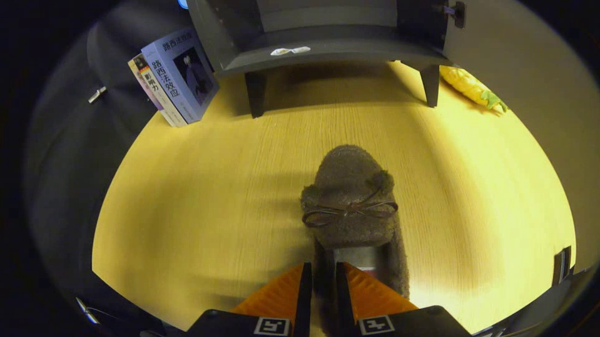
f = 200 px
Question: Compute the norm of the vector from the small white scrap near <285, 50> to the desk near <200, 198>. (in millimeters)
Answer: Between the small white scrap near <285, 50> and the desk near <200, 198>, the distance is 277 millimetres.

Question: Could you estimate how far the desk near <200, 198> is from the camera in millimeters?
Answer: Looking through the camera, the desk near <200, 198> is about 279 millimetres away.

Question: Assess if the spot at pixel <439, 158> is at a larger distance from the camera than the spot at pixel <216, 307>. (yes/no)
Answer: yes

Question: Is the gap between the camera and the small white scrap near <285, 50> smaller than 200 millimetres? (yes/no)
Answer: no

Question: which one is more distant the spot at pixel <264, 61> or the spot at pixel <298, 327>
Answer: Between the spot at pixel <264, 61> and the spot at pixel <298, 327>, the one lying at greater depth is the spot at pixel <264, 61>.

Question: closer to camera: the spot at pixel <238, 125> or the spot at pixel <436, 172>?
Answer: Of the spot at pixel <238, 125> and the spot at pixel <436, 172>, the lower depth value goes to the spot at pixel <436, 172>.

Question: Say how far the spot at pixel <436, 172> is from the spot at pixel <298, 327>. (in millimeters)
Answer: Taking depth into account, the spot at pixel <436, 172> and the spot at pixel <298, 327> are 268 millimetres apart.

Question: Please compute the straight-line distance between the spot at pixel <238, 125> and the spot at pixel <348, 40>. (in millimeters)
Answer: The distance separating the spot at pixel <238, 125> and the spot at pixel <348, 40> is roughly 261 millimetres.

